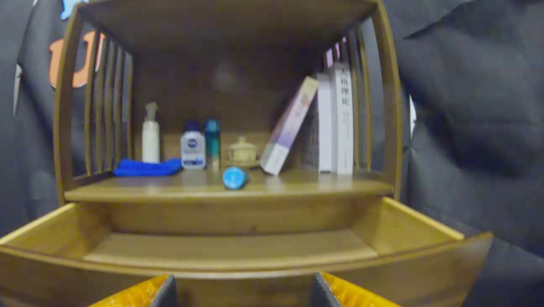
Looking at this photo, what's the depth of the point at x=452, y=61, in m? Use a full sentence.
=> Along the camera's viewing axis, the point at x=452, y=61 is 0.729 meters out.
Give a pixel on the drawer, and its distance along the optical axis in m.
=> x=225, y=247, 0.406 meters
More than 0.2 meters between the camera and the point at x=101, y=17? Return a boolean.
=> true
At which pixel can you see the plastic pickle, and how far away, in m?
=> I don't see the plastic pickle anywhere in the frame.
